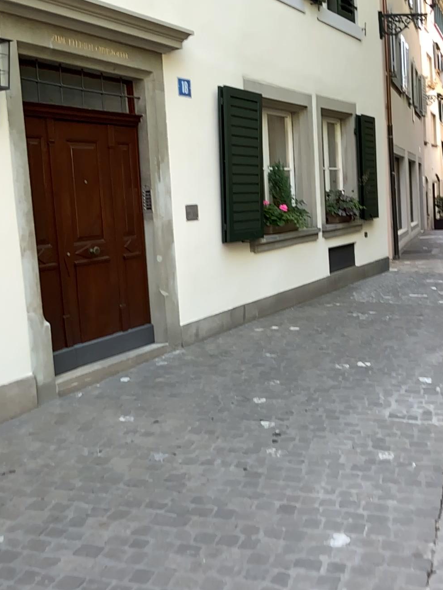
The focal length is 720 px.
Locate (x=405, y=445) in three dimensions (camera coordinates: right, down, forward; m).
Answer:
(1.02, 0.83, 3.97)

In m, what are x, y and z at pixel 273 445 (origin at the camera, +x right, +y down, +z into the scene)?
(0.30, 0.85, 4.06)

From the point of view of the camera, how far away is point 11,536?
10.3ft

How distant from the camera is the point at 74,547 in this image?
3028mm

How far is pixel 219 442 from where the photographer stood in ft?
13.6

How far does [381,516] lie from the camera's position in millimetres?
3178

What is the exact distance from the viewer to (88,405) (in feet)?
16.0

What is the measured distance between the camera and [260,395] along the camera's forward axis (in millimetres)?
4952

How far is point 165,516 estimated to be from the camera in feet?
10.7

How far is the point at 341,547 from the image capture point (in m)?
2.94

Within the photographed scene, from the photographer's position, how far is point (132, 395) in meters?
5.04
